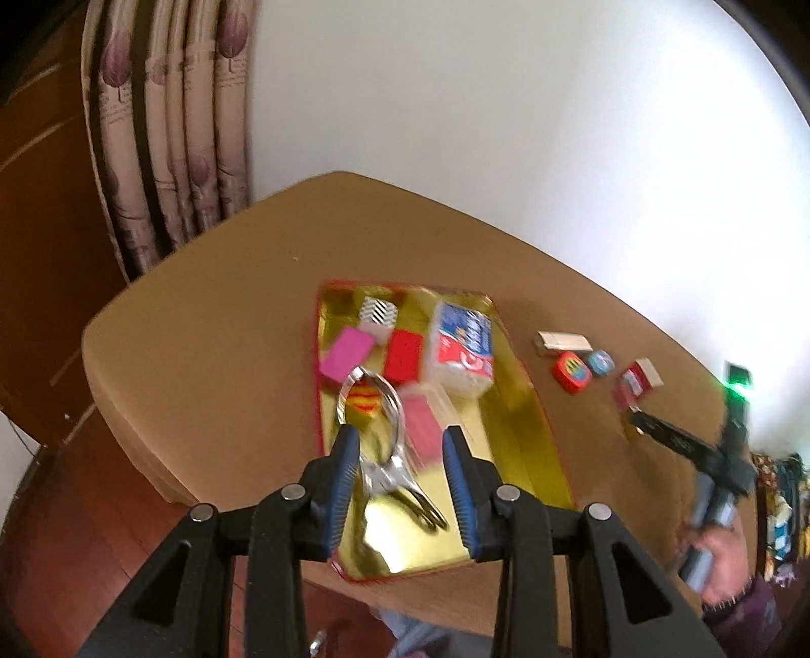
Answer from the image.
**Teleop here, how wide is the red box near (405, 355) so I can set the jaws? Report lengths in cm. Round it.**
3 cm

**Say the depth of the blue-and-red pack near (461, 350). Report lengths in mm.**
268 mm

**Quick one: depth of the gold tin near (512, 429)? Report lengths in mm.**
258 mm

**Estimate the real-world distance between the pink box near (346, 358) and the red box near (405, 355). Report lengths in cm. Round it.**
5 cm

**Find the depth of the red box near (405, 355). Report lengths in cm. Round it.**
27 cm

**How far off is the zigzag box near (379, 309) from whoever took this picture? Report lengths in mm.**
285 mm

